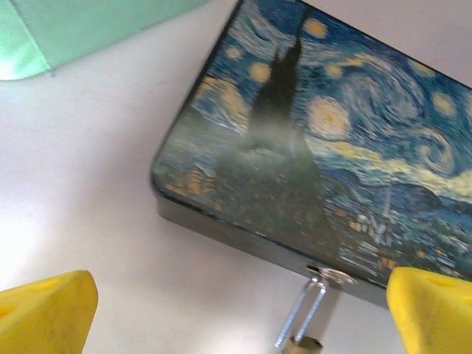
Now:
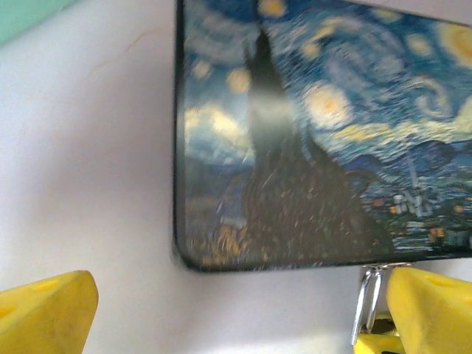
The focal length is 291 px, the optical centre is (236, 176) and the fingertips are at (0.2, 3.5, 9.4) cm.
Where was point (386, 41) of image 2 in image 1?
[409, 89]
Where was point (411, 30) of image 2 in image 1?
[440, 89]
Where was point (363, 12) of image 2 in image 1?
[398, 60]
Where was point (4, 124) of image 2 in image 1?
[75, 120]
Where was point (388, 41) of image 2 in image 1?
[412, 90]
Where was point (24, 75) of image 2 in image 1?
[99, 83]
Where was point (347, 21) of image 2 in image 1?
[378, 62]
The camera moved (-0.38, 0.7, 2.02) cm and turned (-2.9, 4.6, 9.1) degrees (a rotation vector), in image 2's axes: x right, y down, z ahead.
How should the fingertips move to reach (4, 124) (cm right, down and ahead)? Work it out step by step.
Match in image 1: (75, 120)
Lens distortion: too large to triangulate
Depth ≈ 20.1 cm
Right of the camera ≈ -16.2 cm
Down from the camera ≈ -3.7 cm
From the fingertips = (right, down, depth) − fingertips = (-16.2, -3.7, 20.1) − (0.2, 3.5, 9.4) = (-16.4, -7.2, 10.7) cm
Between the fingers? no
